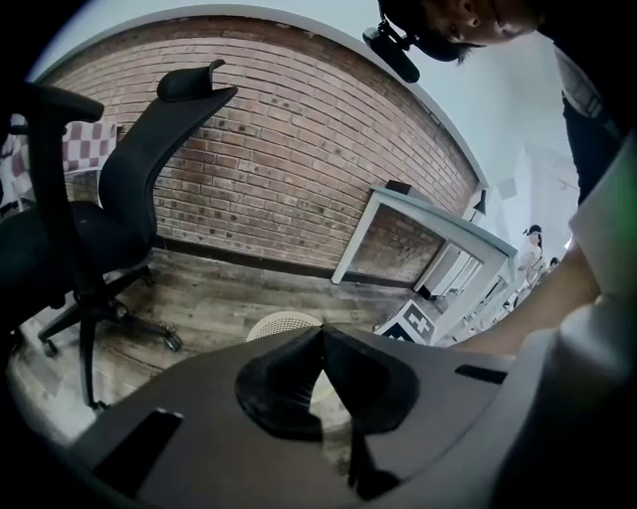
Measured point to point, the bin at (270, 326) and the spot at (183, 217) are 80.8 centimeters apart.
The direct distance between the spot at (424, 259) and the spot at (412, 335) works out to 160.3 centimeters.
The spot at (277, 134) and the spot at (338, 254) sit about 83.5 centimeters from each other.
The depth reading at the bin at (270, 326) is 42.1 centimeters.
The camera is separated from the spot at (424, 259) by 141.0 centimeters.
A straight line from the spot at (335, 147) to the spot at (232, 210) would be 65.7 centimeters long.
